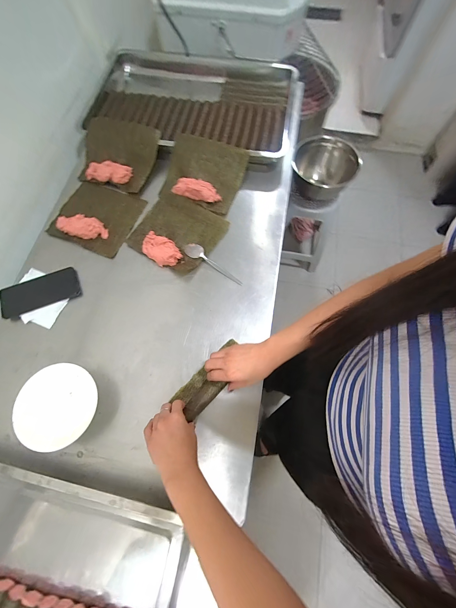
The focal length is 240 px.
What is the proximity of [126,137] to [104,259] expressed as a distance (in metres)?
0.334

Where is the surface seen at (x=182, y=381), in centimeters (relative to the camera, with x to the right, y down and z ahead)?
(-9.5, 16.0, 48.1)

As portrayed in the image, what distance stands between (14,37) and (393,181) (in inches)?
76.79

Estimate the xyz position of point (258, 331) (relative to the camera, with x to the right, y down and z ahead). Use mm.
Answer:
(64, 61, 516)

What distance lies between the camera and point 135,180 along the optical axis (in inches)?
25.85

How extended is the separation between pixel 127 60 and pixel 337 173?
88.6 cm

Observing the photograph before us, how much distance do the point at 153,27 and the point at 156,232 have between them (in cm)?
73.1

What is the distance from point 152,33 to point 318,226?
1.164 m

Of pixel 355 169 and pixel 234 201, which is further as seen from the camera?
pixel 355 169

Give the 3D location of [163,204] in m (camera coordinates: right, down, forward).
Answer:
(-0.170, -0.255, 0.631)

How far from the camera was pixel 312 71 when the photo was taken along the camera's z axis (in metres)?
0.975

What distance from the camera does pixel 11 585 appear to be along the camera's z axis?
349mm

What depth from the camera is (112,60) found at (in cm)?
77.0

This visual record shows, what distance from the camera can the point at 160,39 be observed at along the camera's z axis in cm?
84.4

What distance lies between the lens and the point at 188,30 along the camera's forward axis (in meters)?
0.868

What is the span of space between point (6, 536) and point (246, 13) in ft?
4.769

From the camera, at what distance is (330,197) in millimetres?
1040

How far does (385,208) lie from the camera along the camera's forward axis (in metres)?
1.608

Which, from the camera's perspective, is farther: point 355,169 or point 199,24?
point 355,169

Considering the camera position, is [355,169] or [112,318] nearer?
[112,318]

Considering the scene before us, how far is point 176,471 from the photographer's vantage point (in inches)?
12.20

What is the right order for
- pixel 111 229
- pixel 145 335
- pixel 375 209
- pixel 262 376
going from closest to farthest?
1. pixel 262 376
2. pixel 145 335
3. pixel 111 229
4. pixel 375 209

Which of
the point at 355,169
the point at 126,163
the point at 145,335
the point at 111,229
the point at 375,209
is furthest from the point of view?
the point at 375,209
